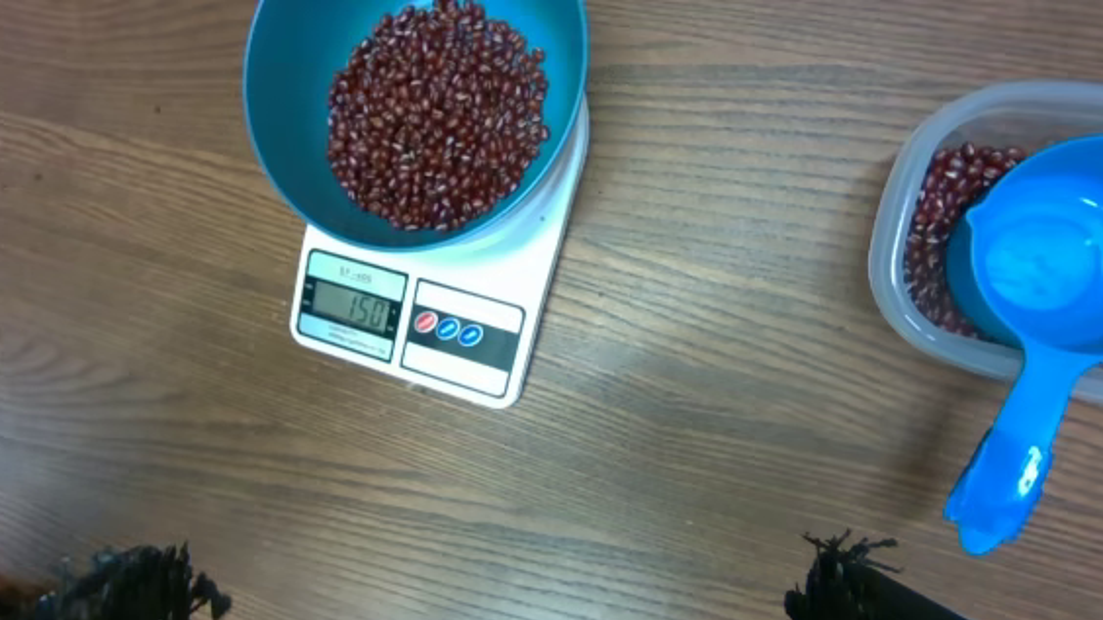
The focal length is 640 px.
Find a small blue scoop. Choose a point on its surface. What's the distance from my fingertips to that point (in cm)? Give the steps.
Where the fingertips would meet: pixel (497, 581), depth ≈ 9.5 cm
Small blue scoop: pixel (1037, 257), depth ≈ 28.4 cm
Forward = object depth − fingertip depth = 28.4 − 9.5 = 18.9 cm
Right of the fingertips ≈ 24.4 cm
Down from the fingertips ≈ -7.6 cm
Total distance = √(forward² + right² + down²) = √(18.9² + 24.4² + (-7.6)²) = 31.8 cm
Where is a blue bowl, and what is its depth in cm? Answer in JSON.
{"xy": [306, 36], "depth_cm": 32.9}
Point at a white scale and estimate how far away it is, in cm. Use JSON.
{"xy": [429, 313], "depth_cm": 37.5}
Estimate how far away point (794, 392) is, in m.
0.344
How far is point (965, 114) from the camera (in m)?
0.256
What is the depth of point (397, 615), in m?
0.408
